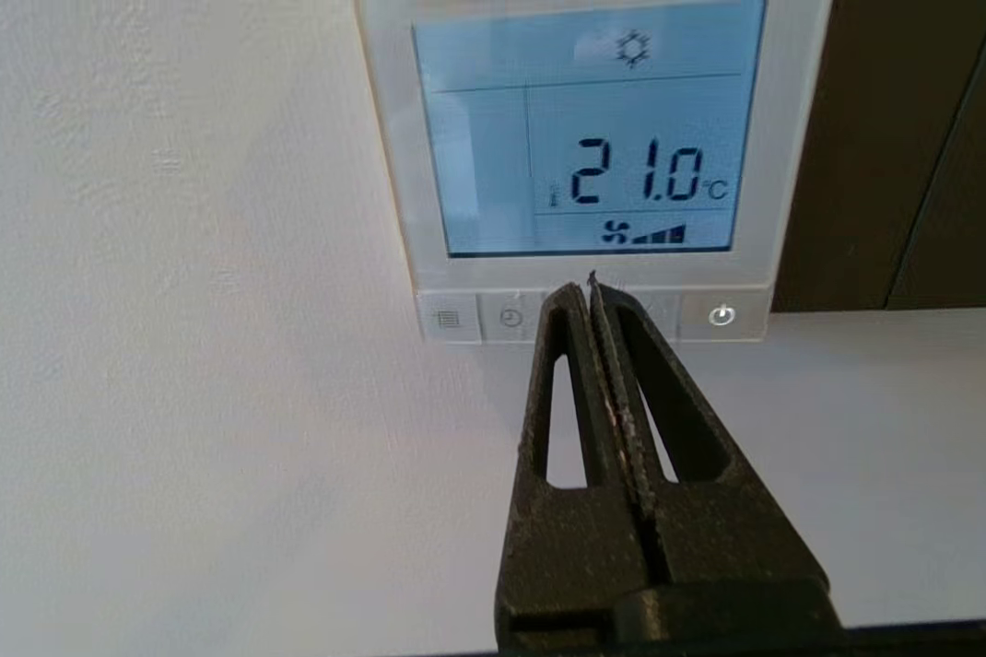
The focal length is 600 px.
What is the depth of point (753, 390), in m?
0.175
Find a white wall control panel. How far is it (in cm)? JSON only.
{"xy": [589, 147], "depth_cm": 12.4}
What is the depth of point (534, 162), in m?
0.126
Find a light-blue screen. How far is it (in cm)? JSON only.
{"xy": [487, 137], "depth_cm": 12.4}
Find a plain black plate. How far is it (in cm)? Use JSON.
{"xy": [928, 146], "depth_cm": 12.1}
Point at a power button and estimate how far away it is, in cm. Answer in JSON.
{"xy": [722, 315], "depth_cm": 14.2}
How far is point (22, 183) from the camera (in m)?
0.157
